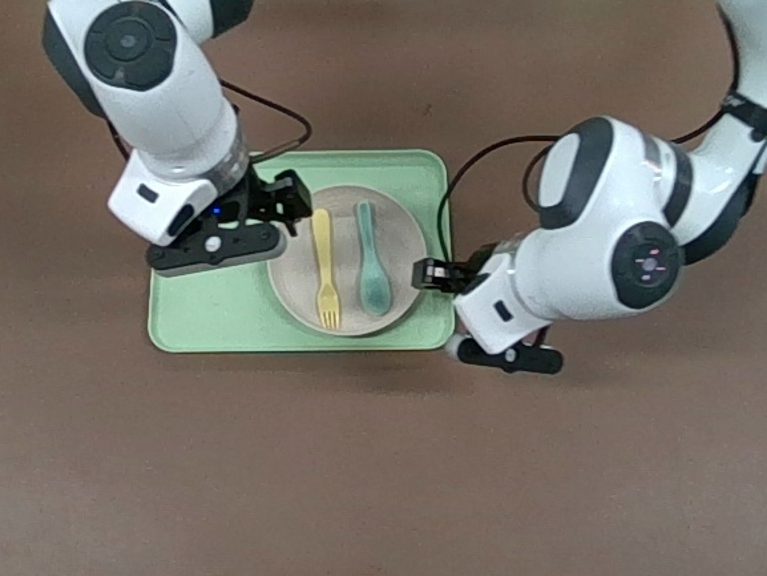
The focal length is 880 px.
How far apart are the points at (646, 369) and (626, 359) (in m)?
0.025
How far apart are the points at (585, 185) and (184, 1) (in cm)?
36.2
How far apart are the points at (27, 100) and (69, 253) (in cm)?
24.0
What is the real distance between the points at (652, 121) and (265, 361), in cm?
61.3
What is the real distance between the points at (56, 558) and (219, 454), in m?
0.217
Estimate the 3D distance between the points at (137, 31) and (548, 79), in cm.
74.7
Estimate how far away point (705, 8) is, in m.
1.251
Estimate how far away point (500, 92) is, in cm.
121.1
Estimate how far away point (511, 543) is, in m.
1.003
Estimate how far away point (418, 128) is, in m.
1.191
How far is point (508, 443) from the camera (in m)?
1.041
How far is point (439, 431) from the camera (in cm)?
104.8
